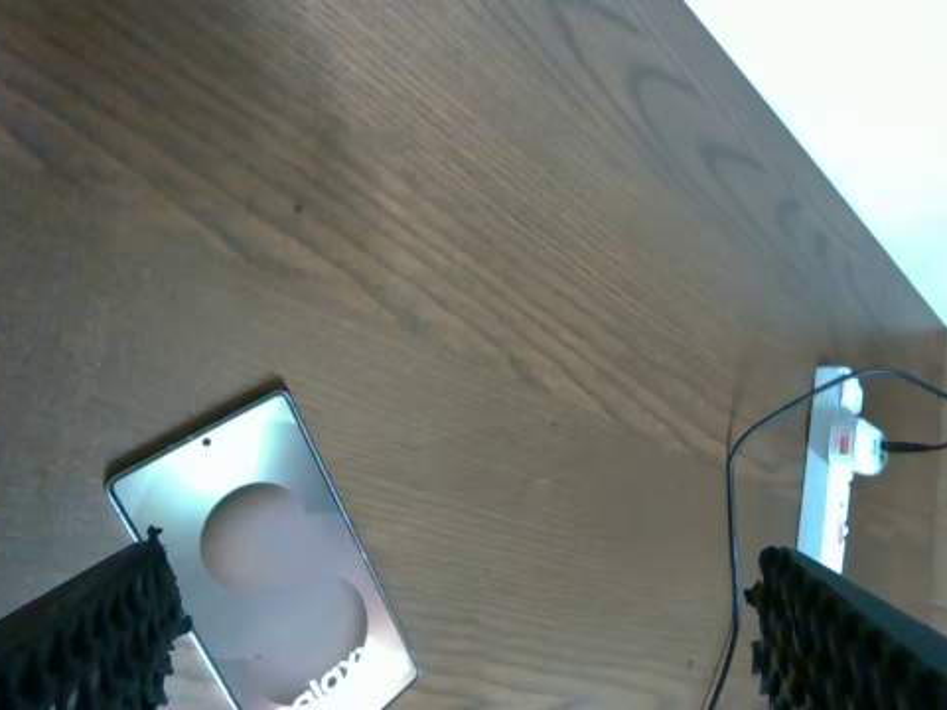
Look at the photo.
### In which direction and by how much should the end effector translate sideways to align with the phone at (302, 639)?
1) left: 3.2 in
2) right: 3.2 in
1) left: 3.2 in

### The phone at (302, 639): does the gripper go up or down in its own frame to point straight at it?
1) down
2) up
1) down

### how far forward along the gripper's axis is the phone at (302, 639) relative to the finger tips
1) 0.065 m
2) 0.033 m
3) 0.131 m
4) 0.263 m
3) 0.131 m

